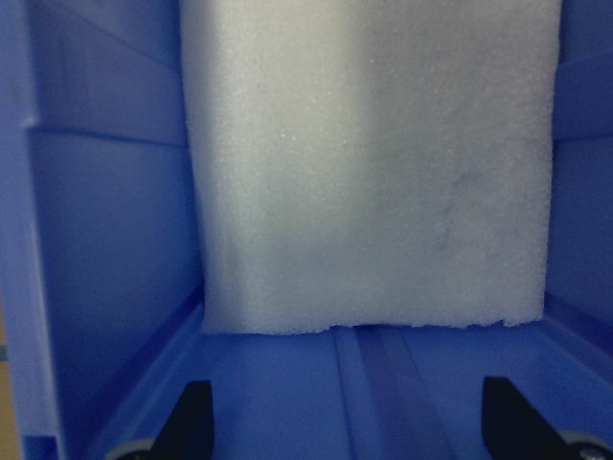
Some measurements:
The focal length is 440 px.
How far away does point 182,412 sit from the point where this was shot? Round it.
12 cm.
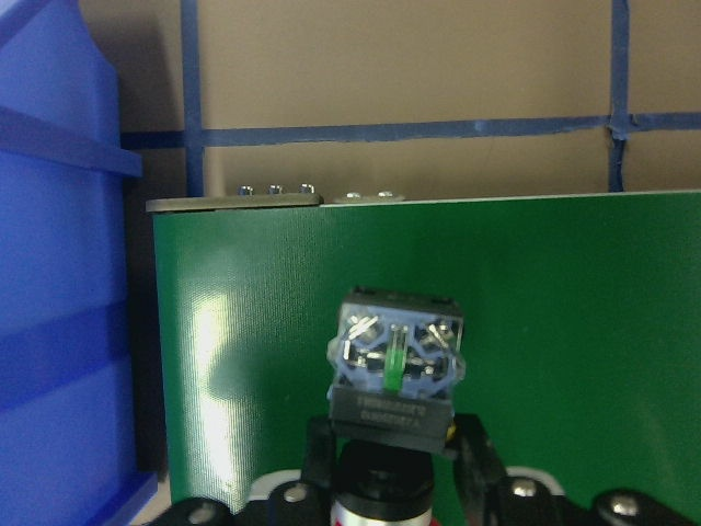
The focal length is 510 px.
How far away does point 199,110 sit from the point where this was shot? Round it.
30 cm.
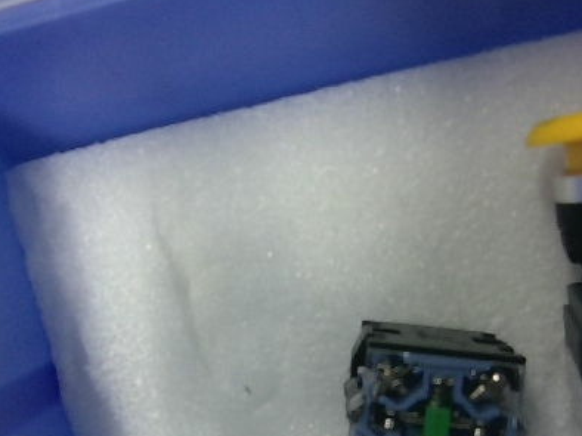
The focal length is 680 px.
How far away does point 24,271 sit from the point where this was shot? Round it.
18 cm.
